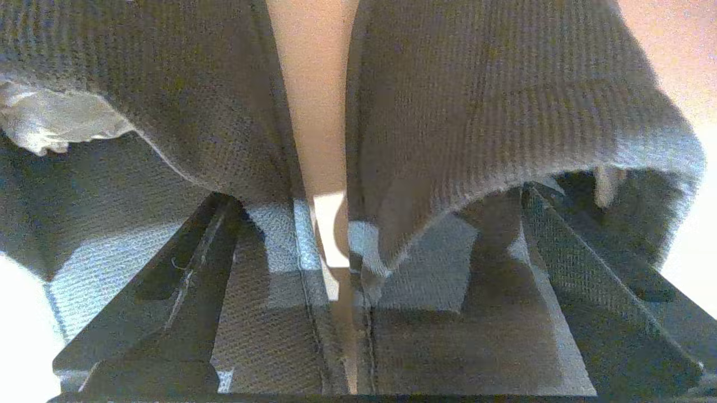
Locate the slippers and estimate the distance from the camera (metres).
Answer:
[459, 112], 0.090 metres

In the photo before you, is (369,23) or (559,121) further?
(369,23)

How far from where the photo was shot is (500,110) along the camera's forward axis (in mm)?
82

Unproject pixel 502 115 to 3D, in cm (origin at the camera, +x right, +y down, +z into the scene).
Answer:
(3.2, -2.0, 8.1)

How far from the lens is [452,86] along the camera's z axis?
0.095m

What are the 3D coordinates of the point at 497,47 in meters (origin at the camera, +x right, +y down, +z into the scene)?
(0.034, -0.039, 0.090)

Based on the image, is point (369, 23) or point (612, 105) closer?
point (612, 105)

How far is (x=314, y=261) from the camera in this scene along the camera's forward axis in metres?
0.132

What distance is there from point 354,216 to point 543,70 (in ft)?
0.245

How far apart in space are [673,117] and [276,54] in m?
0.117

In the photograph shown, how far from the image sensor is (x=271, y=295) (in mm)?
128

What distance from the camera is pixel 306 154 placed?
133mm

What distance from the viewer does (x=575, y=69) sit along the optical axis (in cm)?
8.0

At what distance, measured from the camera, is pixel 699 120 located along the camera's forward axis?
0.446 ft

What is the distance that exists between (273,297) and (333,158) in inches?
2.14

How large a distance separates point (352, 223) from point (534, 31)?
0.080 m

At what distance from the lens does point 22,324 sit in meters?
0.122

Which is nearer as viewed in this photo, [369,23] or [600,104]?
[600,104]
